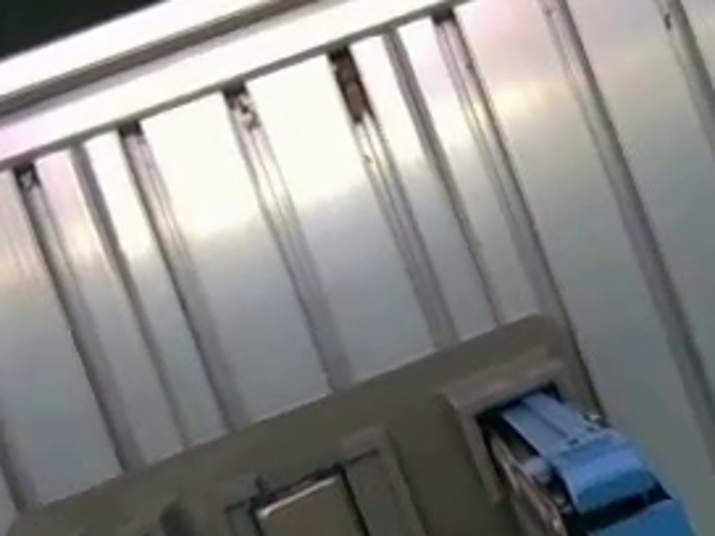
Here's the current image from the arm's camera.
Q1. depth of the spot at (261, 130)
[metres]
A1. 0.382 m.

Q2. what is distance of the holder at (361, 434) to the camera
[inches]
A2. Around 14.2 in.

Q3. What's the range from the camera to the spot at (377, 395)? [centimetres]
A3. Roughly 36.6 cm.

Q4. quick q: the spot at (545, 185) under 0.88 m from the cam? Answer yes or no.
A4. yes

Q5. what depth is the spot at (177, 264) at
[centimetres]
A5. About 37.9 cm.

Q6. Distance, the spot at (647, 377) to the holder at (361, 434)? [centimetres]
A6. Straight line: 10.6 cm.

